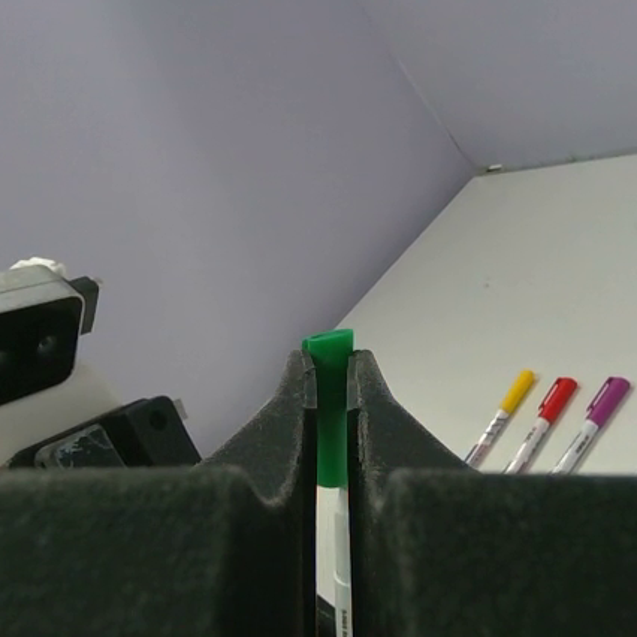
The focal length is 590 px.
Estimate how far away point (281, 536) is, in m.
0.047
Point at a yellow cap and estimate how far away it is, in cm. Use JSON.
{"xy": [519, 389], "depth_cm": 48.4}
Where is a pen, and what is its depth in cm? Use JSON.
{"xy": [613, 391], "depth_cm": 41.6}
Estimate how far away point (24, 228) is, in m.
0.683
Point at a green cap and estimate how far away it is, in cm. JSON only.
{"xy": [331, 349], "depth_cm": 13.7}
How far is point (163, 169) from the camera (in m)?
0.744
